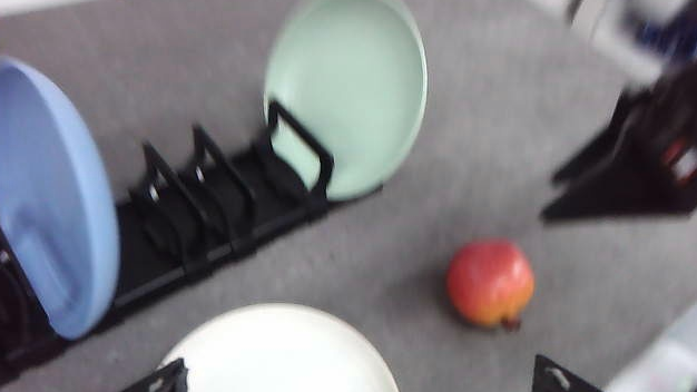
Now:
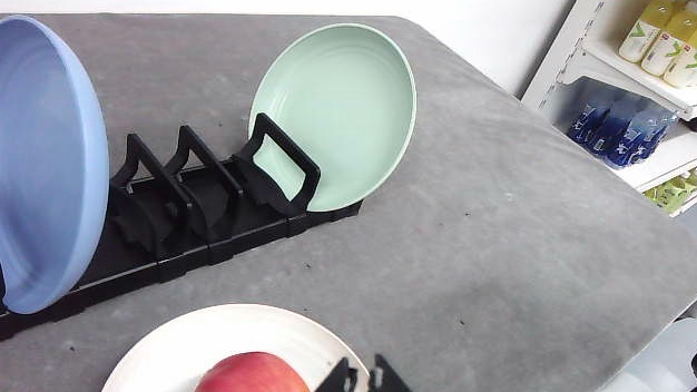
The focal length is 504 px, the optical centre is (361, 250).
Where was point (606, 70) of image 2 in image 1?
out of view
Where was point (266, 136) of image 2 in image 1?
[281, 120]
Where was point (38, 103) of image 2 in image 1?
[48, 137]
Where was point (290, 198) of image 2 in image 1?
[308, 187]
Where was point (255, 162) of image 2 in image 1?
[273, 145]
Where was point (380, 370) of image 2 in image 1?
on the gripper
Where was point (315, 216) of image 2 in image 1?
[336, 201]
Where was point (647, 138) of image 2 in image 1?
out of view
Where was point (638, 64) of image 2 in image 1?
out of view
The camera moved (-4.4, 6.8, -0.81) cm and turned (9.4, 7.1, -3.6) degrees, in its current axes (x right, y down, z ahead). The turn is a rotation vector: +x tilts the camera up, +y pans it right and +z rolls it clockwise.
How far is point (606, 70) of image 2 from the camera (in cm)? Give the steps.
Match in image 1: out of view, so can't triangulate
Depth by eye ≈ 147.3 cm
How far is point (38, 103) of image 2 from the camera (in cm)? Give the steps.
Match in image 1: (48, 137)
Lens distortion: small
With the camera's turn undone = (48, 137) rotated by (-9.4, -7.1, 3.6) degrees = (-30, 193)
Parallax in y = 193 - 103 = 90 px
Pixels from centre = 193 - 250 = -57 px
Depth = (focal length * move down - pixels from centre * move ahead) / parallax = (504 * 6.8 - (-57) * (-0.81)) / 90 = (3427.2 - 46.17) / 90 = 3381.03 / 90 = 37.6 cm
